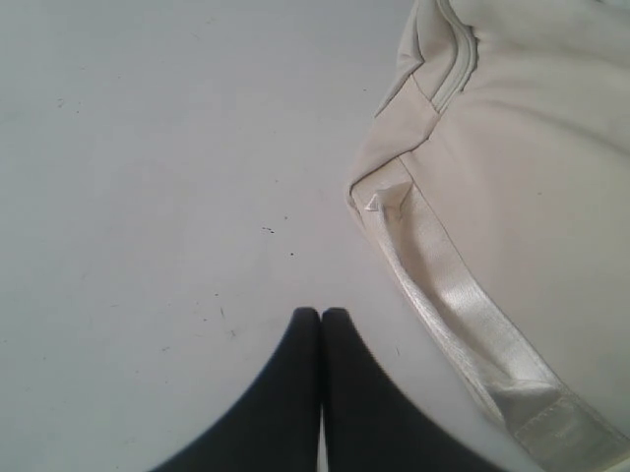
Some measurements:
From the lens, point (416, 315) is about 0.27 metres away.
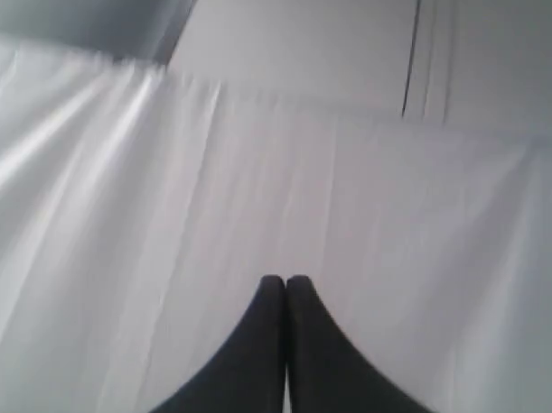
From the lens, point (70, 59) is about 0.75 metres away.
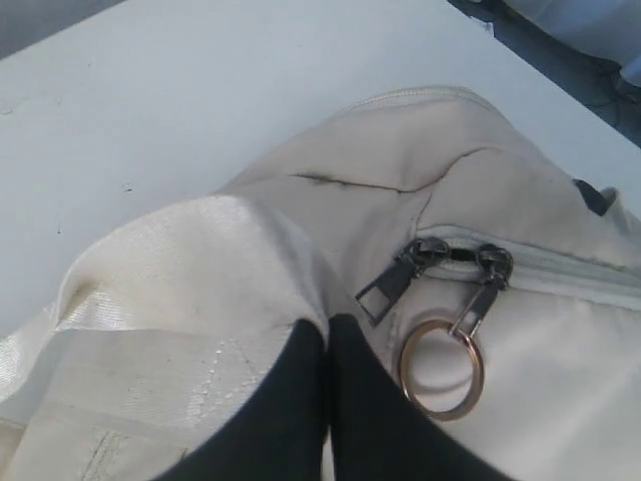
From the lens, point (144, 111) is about 0.41 metres away.
